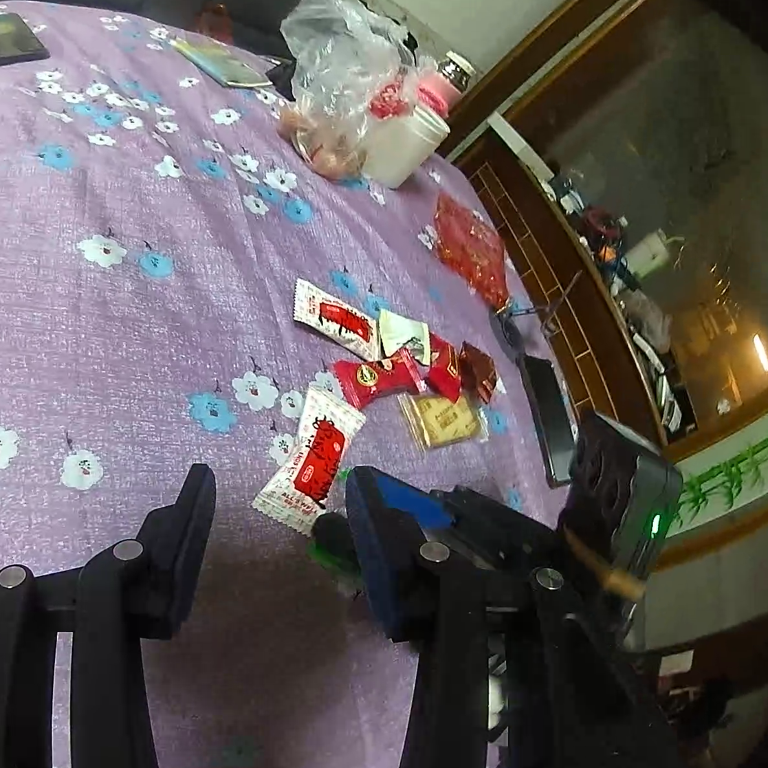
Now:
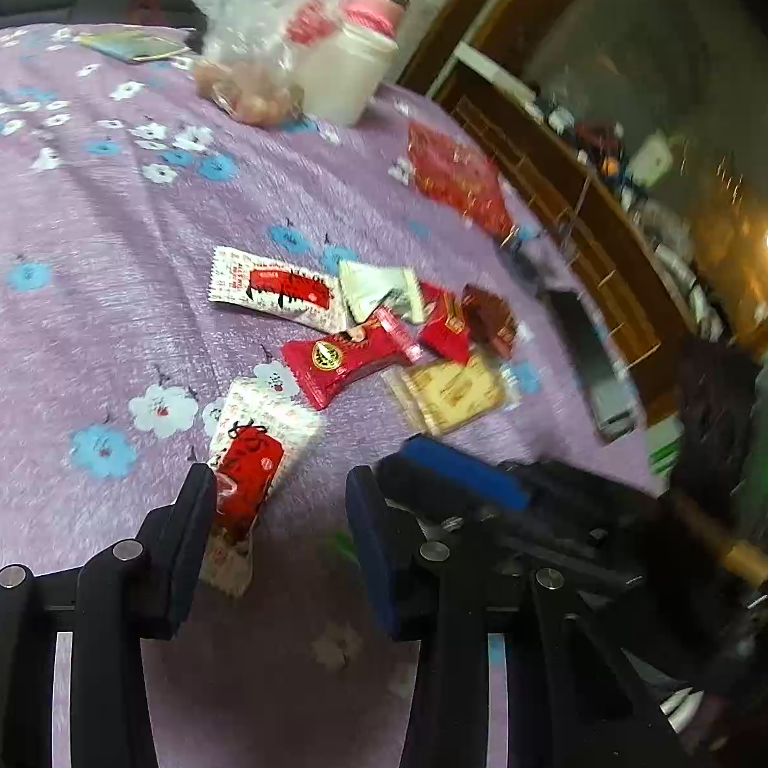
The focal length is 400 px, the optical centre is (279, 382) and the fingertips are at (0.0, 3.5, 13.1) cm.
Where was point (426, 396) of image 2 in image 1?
[426, 418]
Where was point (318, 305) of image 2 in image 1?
[363, 338]
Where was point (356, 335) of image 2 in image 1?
[386, 365]
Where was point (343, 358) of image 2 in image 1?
[377, 379]
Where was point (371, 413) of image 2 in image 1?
[387, 422]
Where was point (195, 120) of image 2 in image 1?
[282, 162]
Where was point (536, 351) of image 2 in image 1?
[508, 403]
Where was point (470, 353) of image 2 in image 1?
[459, 394]
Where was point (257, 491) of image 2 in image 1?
[332, 466]
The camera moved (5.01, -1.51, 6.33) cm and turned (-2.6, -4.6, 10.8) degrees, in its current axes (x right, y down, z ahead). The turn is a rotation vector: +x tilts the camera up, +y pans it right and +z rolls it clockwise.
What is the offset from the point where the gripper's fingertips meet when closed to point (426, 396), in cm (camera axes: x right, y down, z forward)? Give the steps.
In image 1: (426, 418)
Lens distortion: too large to triangulate
Estimated depth ≈ 18.9 cm
Right of the camera ≈ 7.3 cm
Down from the camera ≈ 0.7 cm
From the fingertips = (right, down, depth) - fingertips = (7.3, 0.7, 18.9) - (0.0, 3.5, 13.1) = (7.3, -2.8, 5.8) cm
If I closed now, would that point be between the fingertips? no
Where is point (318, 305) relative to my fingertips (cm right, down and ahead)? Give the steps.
In image 1: (363, 338)
Lens distortion: small
With the camera's turn undone = (363, 338) rotated by (2.6, 4.6, -10.8) degrees = (386, 300)
Shift in x = 386 - 318 = 68 px
Pixels from centre = 386 - 279 = 107 px
Depth = (focal length * move right - pixels from centre * move ahead) / shift = (400 * 5.01 - 107 * 6.33) / 68 = (2004 - 677.31) / 68 = 1326.69 / 68 = 19.5 cm
Right of the camera = (x - centre x) * depth / focal length = (318 - 279) * 19.5 / 400 = 1.9 cm
Down from the camera = (y - centre y) * depth / focal length = (305 - 382) * 19.5 / 400 = -3.8 cm
From the fingertips = (right, down, depth) - fingertips = (1.9, -3.8, 19.5) - (0.0, 3.5, 13.1) = (1.9, -7.3, 6.4) cm
If I closed now, would that point be between the fingertips? no
